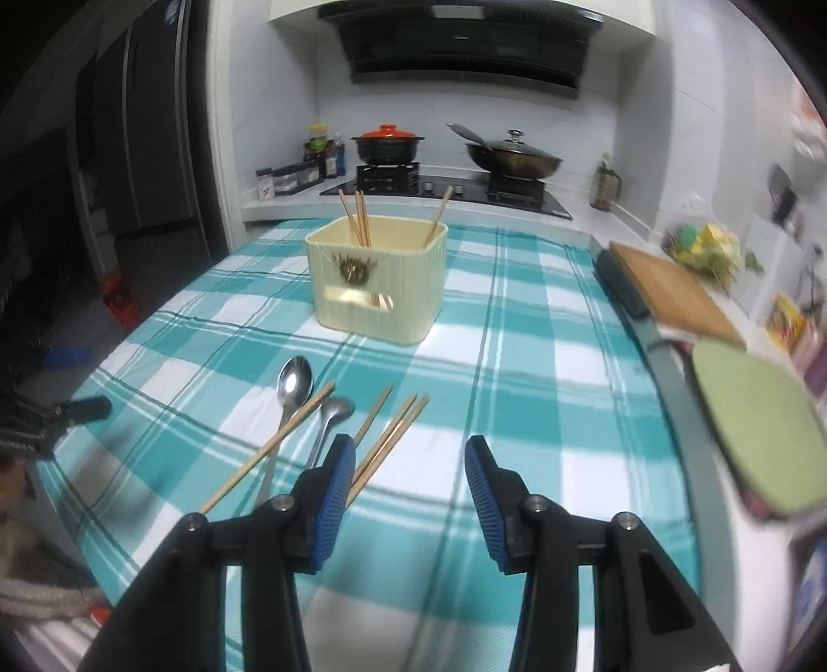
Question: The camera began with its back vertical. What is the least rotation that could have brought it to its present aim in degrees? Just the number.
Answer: 37

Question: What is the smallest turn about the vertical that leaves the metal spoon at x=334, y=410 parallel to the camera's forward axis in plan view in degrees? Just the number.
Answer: 25

